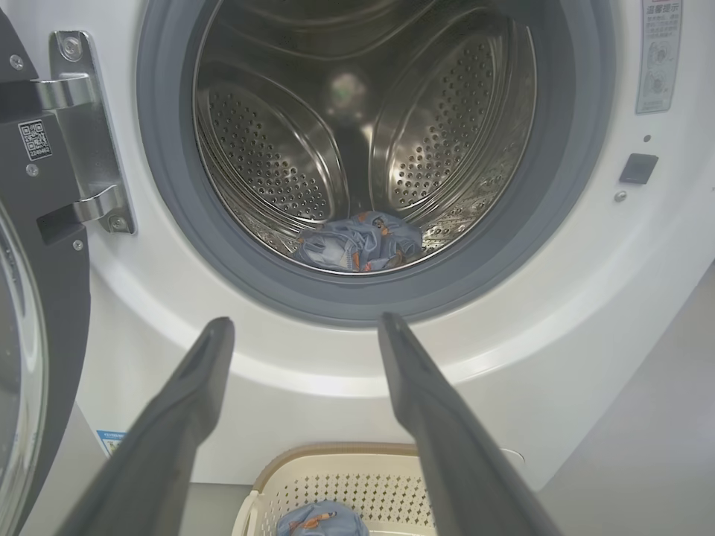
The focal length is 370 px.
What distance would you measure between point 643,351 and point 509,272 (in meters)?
0.168

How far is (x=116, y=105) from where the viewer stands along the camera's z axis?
240 mm

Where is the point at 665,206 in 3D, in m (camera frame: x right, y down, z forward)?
(0.240, -0.048, 0.302)

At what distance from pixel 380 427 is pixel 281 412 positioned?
11.5 cm

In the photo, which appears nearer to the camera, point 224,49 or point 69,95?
point 69,95

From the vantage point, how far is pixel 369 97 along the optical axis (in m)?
0.587

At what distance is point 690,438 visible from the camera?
2.150 ft

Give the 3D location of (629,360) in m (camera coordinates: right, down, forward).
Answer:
(0.271, 0.093, 0.378)

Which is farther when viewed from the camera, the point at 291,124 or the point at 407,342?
the point at 291,124

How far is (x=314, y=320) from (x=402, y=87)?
419 mm

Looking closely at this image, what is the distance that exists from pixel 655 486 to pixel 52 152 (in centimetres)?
84.9

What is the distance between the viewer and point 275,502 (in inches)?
15.55

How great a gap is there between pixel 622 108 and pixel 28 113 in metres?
0.385

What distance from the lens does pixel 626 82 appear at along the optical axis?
26.3 centimetres

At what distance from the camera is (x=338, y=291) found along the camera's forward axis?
36.3cm

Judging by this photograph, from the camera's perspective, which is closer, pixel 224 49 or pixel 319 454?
pixel 319 454

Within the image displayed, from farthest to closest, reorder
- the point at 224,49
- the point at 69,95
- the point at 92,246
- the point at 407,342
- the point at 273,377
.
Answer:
the point at 224,49
the point at 273,377
the point at 92,246
the point at 69,95
the point at 407,342

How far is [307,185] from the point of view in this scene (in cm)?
64.9

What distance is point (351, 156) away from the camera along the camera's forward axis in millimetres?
628

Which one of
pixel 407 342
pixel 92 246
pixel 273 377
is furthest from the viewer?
pixel 273 377

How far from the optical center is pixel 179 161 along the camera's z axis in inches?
10.36

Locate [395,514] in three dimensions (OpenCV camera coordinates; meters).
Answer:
(0.051, 0.321, 0.459)

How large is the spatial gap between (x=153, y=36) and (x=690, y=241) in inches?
16.79
